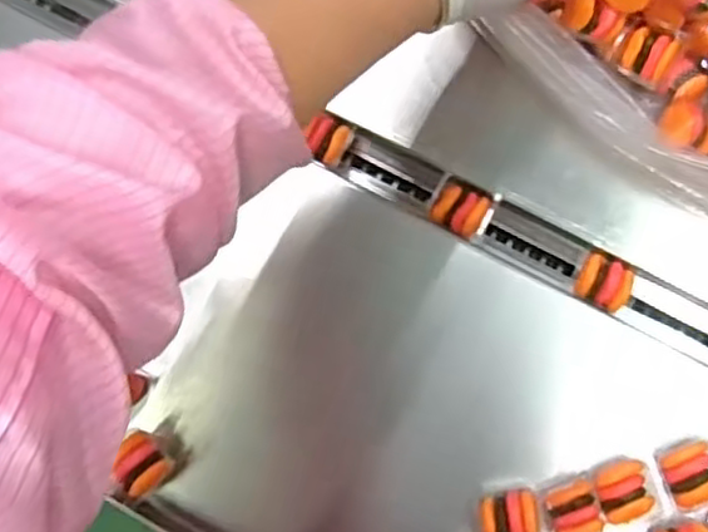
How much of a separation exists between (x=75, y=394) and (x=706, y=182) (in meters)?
0.380

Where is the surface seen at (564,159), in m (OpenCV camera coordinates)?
(0.136, -0.069, 0.509)

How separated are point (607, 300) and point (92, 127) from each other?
316 mm

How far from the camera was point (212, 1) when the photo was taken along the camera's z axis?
0.333 meters

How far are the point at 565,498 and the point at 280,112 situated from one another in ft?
0.902

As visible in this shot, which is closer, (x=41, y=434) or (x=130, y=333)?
(x=41, y=434)

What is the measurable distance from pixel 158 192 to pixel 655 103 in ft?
1.082

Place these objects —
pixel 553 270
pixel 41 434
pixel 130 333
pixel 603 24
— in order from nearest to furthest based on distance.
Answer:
pixel 41 434, pixel 130 333, pixel 603 24, pixel 553 270

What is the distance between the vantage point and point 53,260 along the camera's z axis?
10.80 inches

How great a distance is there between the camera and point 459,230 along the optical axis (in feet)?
1.672

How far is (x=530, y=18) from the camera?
476 millimetres

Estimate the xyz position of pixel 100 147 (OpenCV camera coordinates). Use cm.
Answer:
(-8.9, -4.4, 30.7)

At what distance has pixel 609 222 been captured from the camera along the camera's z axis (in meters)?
0.496

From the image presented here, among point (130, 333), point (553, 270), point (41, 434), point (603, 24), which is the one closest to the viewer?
point (41, 434)

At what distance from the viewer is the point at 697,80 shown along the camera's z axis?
1.558 feet

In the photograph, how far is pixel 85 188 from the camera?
0.296m

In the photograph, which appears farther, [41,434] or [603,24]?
[603,24]

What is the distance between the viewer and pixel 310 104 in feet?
1.227

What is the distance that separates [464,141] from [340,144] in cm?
8.1

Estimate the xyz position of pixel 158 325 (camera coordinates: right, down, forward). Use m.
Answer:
(-0.074, 0.022, 0.335)

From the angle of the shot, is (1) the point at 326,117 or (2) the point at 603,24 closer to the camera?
(2) the point at 603,24

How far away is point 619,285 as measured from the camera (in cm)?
48.6

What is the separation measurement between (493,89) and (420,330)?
0.542 feet
